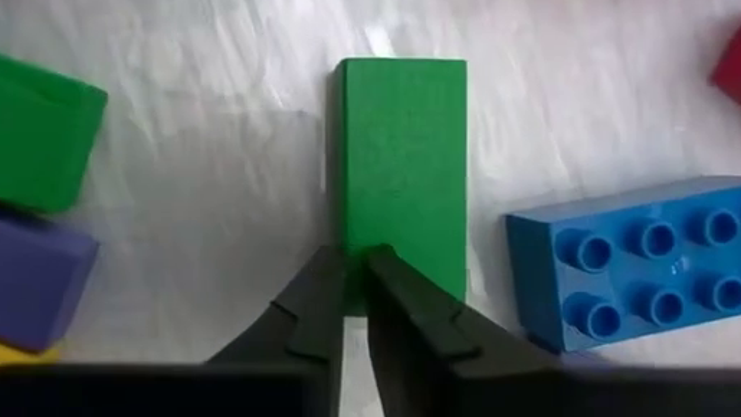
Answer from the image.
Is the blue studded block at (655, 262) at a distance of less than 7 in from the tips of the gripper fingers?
yes
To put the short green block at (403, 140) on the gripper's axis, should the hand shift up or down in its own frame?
In the tool frame, pointing straight at the short green block at (403, 140) requires the gripper to move up.
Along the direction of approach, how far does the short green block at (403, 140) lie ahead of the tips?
The forward distance from the fingertips along the gripper's pointing direction to the short green block at (403, 140) is 8 mm.
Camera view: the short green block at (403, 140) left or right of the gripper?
In this image, the short green block at (403, 140) sits on the gripper's right.
